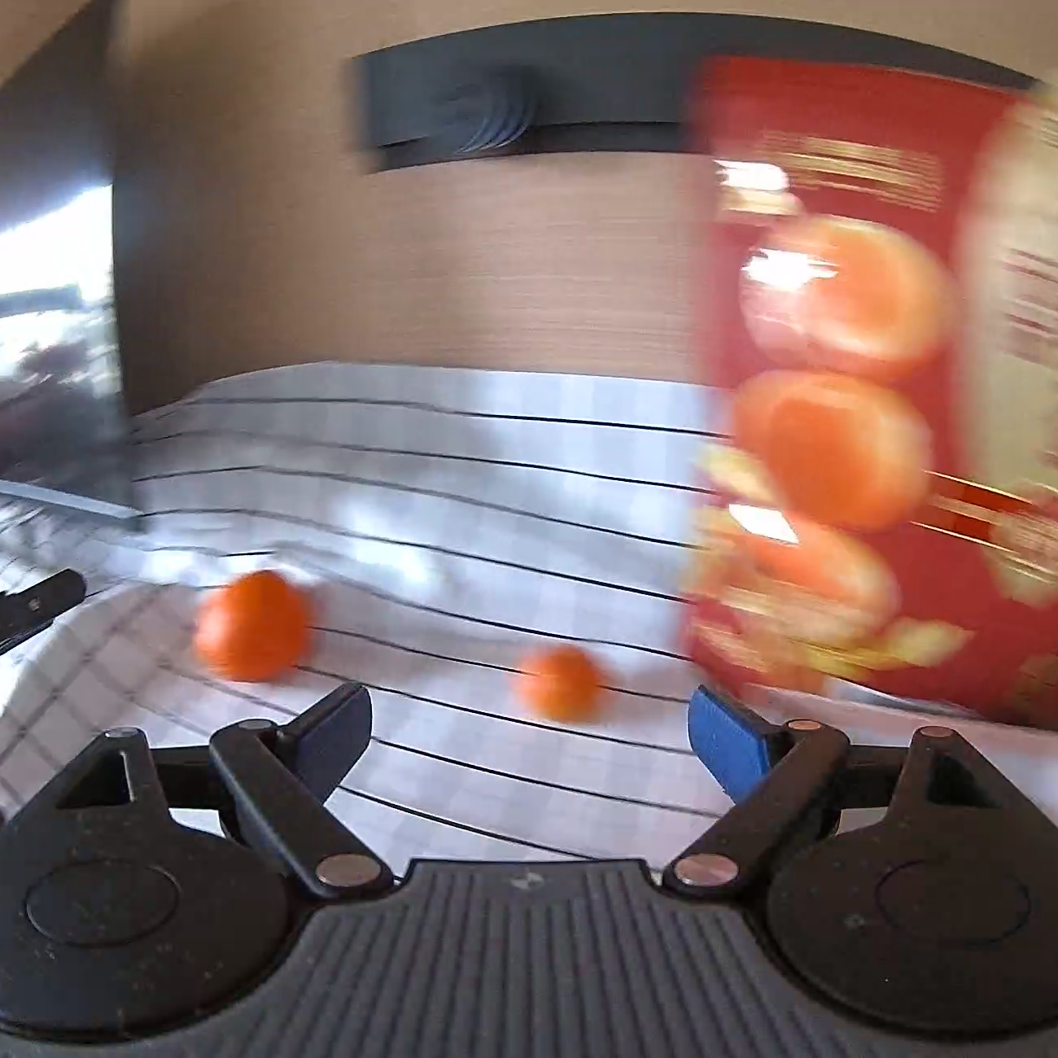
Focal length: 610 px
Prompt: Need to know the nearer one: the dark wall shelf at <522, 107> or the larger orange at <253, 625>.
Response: the dark wall shelf

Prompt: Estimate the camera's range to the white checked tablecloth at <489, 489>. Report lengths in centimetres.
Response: 39.9 cm

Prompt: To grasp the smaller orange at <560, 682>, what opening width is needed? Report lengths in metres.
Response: 0.049 m

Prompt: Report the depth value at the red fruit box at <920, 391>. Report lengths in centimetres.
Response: 20.3 cm

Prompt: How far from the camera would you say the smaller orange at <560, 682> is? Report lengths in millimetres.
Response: 313 mm

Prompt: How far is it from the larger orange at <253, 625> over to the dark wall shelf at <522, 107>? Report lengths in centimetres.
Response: 33.3 cm

